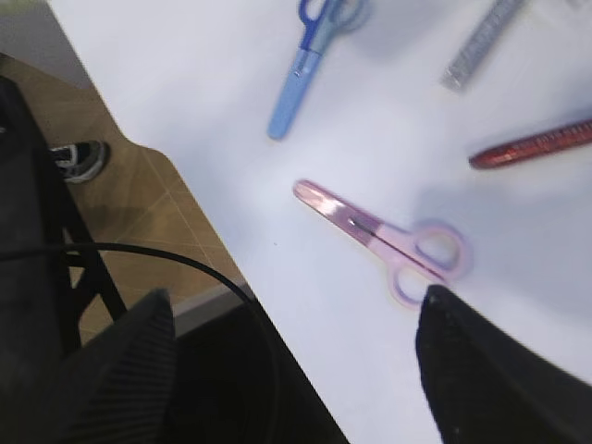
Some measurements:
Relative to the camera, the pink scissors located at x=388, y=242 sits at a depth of 28.2 cm.
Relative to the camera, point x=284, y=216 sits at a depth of 32.2 cm.
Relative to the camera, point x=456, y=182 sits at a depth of 27.4 cm.
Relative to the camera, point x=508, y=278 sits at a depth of 25.3 cm.
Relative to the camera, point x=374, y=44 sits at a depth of 31.7 cm.
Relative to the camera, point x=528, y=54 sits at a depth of 27.0 cm.
